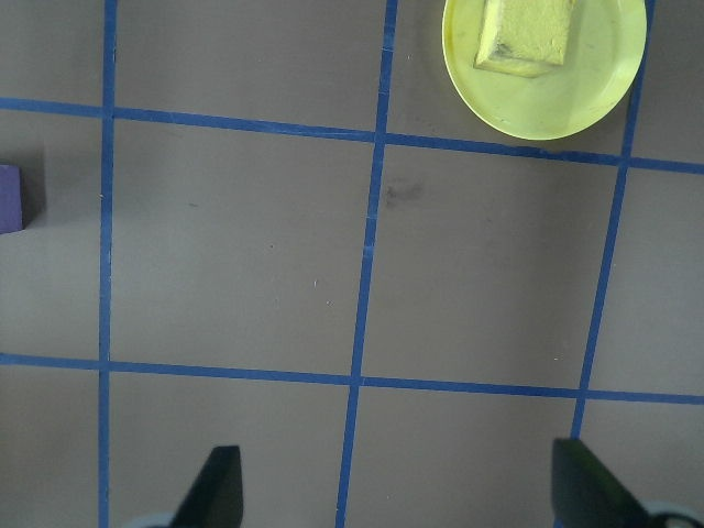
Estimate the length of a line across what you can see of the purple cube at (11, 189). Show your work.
True size ≈ 5.9 cm
Edge pixels: (11, 165), (11, 232)
Size in the image = 232 - 165 = 67 px
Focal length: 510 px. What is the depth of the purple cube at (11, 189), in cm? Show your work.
Depth = focal length * true size / size in the image = 510 * 5.9 / 67 = 44.9 cm
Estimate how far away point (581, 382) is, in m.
0.526
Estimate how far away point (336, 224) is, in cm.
47.9
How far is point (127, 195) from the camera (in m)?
0.462
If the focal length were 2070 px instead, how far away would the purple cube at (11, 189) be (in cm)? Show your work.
Depth = focal length * true size / size in the image = 2070 * 5.9 / 67 = 182.3 cm
